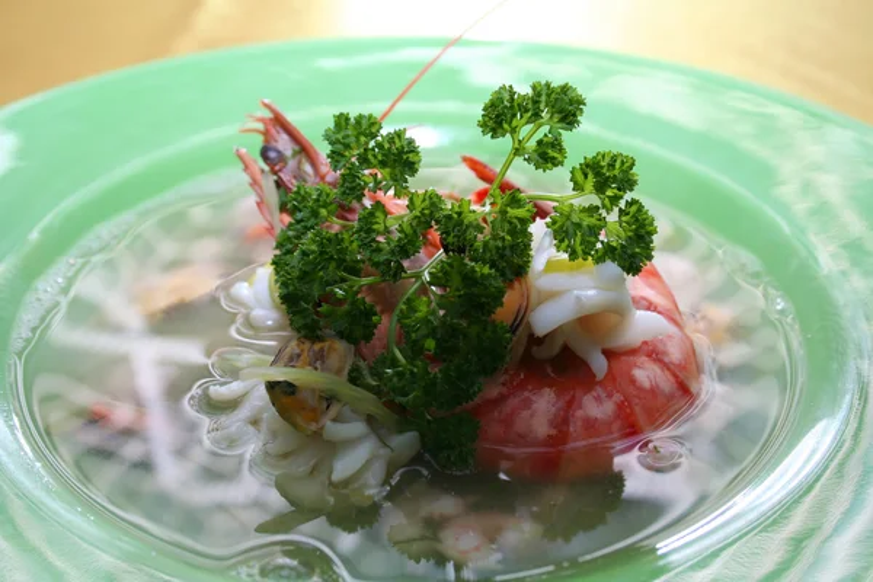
- What distance is the mussel at <309, 399> from the camera at?
- Roughly 35.1 centimeters.
- What distance is the sliced onion at <326, 389> from the camera at?
- Roughly 35.1 centimeters.
- What distance is the shrimp at <530, 389> from the camera at?
- Roughly 36.5 centimeters.
- What distance is the parsley sprig from the camera at?
- Roughly 34.1 centimeters.
- How wide must the gripper open to fit around the parsley sprig?
- Roughly 6.3 centimeters.
- Would the mussel at <309, 399> make it through a 0.76 centimeters-wide passage? Answer yes or no.
- No.
